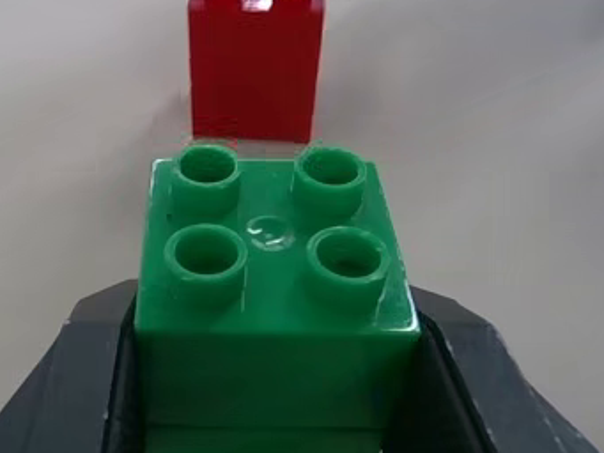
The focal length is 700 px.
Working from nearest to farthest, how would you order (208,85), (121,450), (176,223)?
(121,450)
(176,223)
(208,85)

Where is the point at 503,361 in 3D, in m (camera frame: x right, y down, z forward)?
(0.020, 0.014, 0.072)

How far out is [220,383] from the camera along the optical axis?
0.08 metres

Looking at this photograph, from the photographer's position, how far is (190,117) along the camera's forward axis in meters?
0.20

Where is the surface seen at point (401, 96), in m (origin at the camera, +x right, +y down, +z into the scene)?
(0.028, -0.037, 0.208)

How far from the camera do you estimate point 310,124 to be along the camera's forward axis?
186 millimetres

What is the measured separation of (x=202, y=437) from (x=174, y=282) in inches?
0.86

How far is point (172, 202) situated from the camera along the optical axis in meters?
0.09

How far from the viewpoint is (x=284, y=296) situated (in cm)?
7.7

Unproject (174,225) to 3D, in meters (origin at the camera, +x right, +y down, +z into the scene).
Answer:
(-0.016, 0.000, 0.085)

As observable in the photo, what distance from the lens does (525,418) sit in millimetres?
65

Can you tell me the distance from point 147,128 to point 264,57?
0.134ft

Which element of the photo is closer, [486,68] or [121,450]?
[121,450]

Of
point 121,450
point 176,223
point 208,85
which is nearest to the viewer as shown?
point 121,450

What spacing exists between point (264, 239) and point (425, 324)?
21 mm

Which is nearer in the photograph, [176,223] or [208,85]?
[176,223]

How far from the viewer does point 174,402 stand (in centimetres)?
7.9

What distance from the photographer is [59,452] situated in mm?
57

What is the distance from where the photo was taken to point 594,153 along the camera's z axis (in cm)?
19.3

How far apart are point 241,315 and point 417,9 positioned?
0.19 m

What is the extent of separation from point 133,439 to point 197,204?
0.097 ft

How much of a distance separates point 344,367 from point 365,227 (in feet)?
0.06

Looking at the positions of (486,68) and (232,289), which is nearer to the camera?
(232,289)
